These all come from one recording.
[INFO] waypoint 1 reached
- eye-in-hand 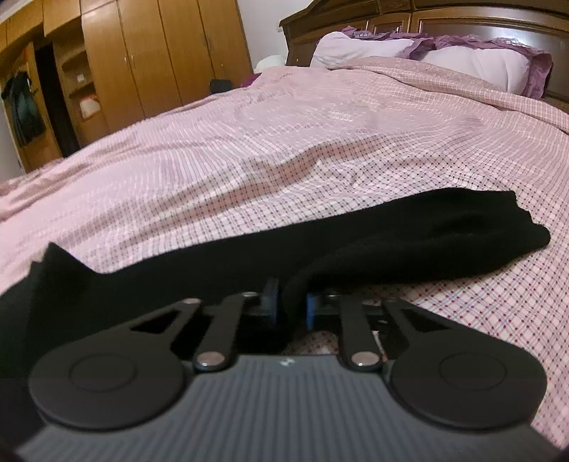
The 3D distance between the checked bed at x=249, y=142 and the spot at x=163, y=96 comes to 95.6 inches.
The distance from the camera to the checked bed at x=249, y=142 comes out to 16.8 inches.
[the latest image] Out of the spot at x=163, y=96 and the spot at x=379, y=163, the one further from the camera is the spot at x=163, y=96.
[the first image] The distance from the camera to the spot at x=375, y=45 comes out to 33.1 inches.
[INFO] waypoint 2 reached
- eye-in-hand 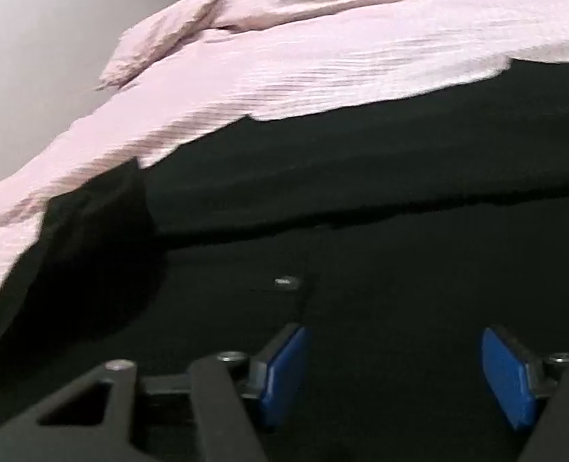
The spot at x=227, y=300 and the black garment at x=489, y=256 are 5.6 inches apart.
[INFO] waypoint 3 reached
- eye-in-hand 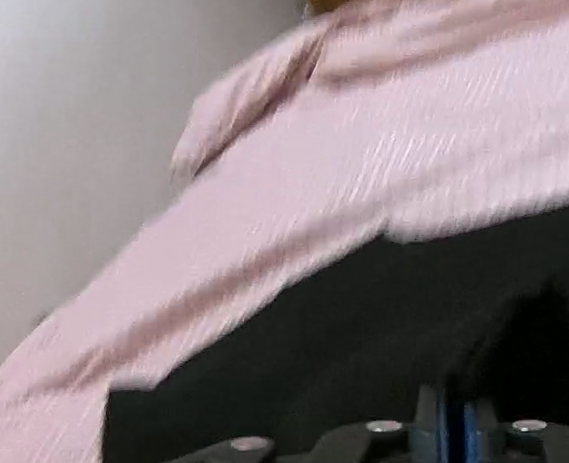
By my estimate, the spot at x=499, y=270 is 13.1 inches from the camera.
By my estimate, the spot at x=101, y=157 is 85.8 inches from the camera.
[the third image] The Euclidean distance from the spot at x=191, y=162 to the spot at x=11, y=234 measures 35.8 inches.
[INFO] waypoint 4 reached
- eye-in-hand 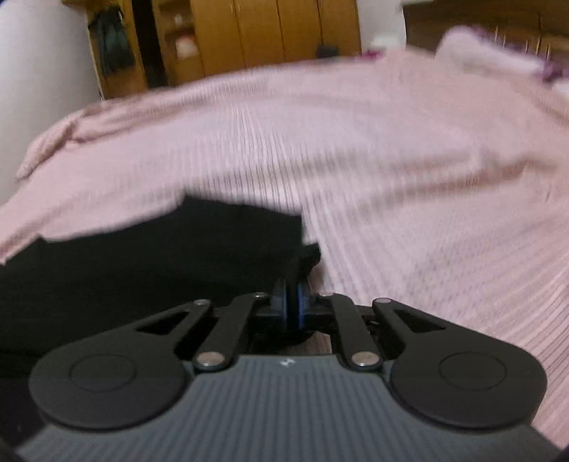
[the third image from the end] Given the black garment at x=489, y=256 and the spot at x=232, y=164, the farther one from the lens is the spot at x=232, y=164.
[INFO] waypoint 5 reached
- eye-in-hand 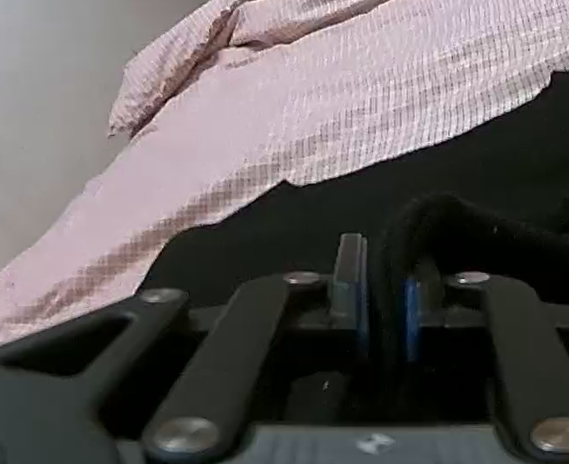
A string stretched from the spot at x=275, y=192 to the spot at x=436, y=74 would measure 7.6 inches.
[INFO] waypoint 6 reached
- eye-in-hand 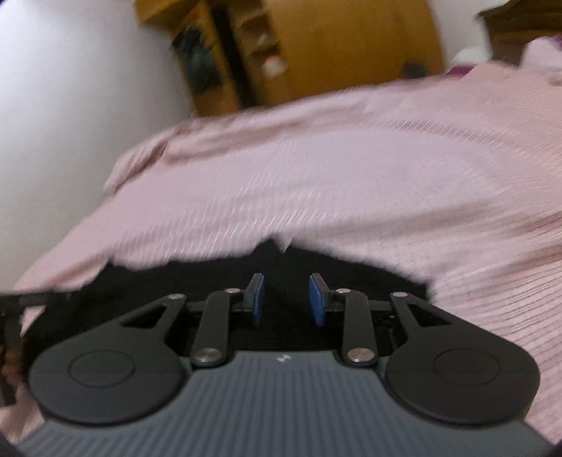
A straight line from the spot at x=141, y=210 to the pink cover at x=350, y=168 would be 18.9 inches long.
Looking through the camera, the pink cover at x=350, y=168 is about 15.5 inches away.
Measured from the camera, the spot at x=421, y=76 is 79.6 inches away.
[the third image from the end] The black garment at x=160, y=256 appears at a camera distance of 7.5 inches.
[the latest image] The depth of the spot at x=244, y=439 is 1.3 inches.
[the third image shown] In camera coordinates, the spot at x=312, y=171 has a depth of 28.5 inches.
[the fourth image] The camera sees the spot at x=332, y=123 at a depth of 15.4 inches.
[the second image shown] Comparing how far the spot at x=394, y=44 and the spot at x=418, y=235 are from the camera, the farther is the spot at x=394, y=44.
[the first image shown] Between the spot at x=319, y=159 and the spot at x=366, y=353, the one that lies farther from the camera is the spot at x=319, y=159.
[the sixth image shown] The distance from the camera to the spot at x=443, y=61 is 76.3 inches.
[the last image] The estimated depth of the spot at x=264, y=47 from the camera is 97.6 inches.
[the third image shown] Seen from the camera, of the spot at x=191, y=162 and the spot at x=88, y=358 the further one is the spot at x=191, y=162.
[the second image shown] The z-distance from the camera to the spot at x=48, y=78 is 80.8 inches.
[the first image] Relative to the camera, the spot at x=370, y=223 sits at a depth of 7.6 inches.
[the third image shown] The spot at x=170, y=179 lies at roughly 95.9 inches from the camera.
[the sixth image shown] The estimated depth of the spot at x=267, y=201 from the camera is 14.7 inches.
